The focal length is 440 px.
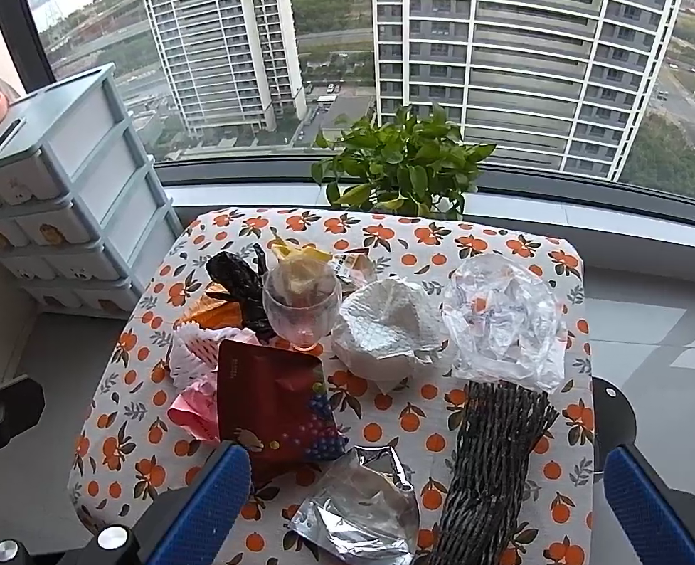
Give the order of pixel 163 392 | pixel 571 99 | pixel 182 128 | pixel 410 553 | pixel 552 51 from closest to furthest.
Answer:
pixel 410 553 < pixel 163 392 < pixel 552 51 < pixel 571 99 < pixel 182 128

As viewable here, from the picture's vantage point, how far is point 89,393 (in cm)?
128.0

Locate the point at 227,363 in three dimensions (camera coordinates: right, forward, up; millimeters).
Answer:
(-113, 395, -72)

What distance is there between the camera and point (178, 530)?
0.082m

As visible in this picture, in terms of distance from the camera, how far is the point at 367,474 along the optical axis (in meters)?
0.390

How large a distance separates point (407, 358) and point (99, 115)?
1.116m

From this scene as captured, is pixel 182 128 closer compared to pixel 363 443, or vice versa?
pixel 363 443

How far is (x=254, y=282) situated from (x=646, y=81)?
52.37 inches

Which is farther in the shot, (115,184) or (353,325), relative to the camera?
(115,184)

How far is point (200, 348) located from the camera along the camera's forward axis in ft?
1.536

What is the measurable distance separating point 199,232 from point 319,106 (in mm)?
952

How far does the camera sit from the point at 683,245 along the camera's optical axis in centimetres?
113.6

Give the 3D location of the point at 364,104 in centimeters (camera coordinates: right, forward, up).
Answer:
(4.0, 144.1, 61.7)

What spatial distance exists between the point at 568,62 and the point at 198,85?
1301mm

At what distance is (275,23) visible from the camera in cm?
125.1

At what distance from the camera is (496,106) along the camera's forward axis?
1.318m

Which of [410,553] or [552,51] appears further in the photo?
[552,51]

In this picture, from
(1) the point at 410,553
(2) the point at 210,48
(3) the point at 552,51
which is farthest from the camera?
(2) the point at 210,48

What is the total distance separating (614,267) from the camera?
1.302m

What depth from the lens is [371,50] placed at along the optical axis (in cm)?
126.8

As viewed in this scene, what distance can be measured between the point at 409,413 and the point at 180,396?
256 millimetres

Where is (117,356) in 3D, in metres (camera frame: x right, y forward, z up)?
(-0.341, 0.572, -0.096)

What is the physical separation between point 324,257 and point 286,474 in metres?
0.269
